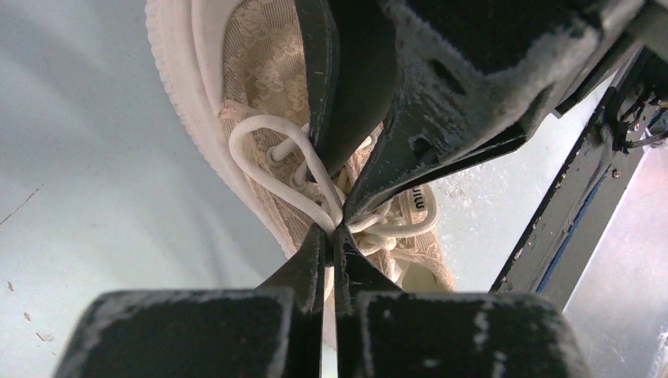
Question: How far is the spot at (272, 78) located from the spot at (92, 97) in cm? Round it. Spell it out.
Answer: Eight centimetres.

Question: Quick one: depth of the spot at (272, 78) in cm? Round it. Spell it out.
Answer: Sixteen centimetres.

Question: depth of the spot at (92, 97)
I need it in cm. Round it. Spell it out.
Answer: Fifteen centimetres.

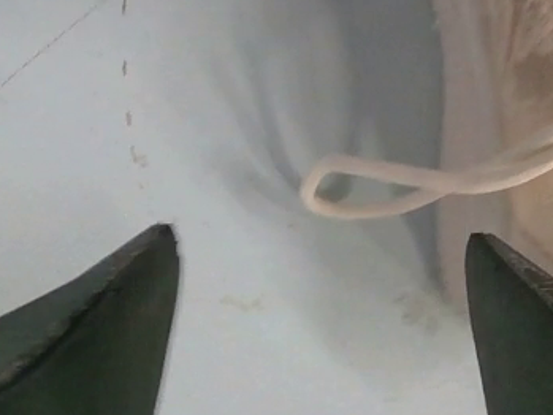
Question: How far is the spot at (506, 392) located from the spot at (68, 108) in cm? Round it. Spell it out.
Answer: Fifteen centimetres.

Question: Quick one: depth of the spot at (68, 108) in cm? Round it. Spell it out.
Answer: Twenty-one centimetres.

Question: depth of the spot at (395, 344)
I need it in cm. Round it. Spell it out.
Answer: Twenty-five centimetres.

